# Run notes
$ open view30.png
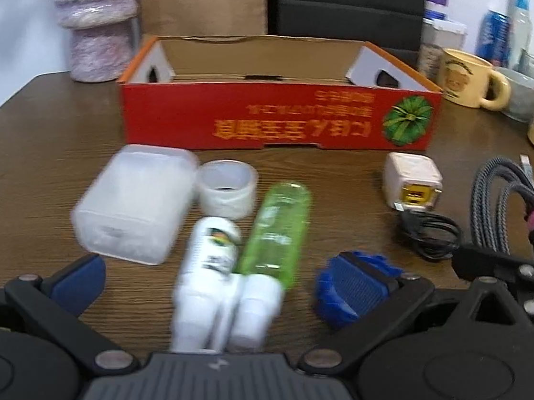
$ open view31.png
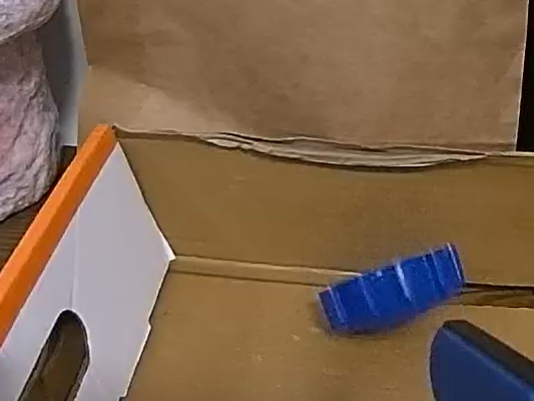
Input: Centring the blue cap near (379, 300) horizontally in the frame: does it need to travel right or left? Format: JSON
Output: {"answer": "left"}
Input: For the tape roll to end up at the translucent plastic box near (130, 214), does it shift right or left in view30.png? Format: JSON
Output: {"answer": "left"}
